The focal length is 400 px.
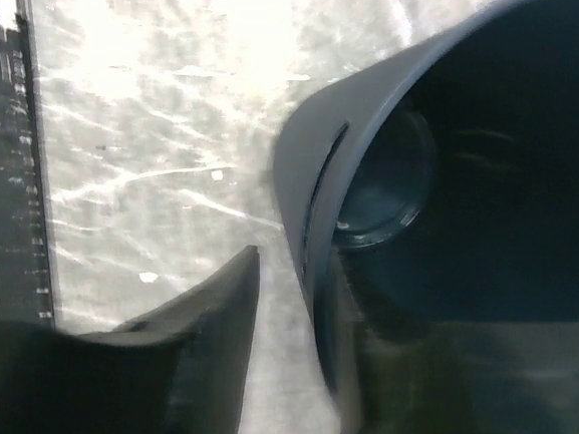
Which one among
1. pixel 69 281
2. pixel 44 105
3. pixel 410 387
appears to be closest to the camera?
pixel 410 387

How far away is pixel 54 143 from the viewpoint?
1.033ft

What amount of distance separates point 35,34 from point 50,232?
15.2 cm

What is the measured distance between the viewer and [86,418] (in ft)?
0.146

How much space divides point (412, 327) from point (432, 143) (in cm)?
27.9

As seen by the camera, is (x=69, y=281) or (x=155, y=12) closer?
(x=155, y=12)

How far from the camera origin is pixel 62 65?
30.7 centimetres

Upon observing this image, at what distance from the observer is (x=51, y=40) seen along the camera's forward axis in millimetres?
303

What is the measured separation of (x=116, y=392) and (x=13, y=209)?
33.0 centimetres

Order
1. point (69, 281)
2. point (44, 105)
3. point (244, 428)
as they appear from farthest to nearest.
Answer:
point (244, 428), point (69, 281), point (44, 105)

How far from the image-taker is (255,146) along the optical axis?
347 mm

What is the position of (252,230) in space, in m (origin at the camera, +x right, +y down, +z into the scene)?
(-0.033, 0.012, 0.359)

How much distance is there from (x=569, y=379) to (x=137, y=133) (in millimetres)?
340

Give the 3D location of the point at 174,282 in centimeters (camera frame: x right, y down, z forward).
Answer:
(-10.1, 5.7, 35.3)

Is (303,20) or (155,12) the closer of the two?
(155,12)

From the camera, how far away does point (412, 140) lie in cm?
32.8

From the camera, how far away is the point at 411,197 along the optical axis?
333 millimetres

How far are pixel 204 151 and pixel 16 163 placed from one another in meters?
0.142

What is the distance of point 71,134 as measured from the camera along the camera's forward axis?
0.316m

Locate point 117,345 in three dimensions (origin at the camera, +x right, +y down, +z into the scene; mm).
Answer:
(-19, 14, 44)

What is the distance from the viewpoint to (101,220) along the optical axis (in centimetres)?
33.2

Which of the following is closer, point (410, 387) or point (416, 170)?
point (410, 387)

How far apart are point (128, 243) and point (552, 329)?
34.5 cm
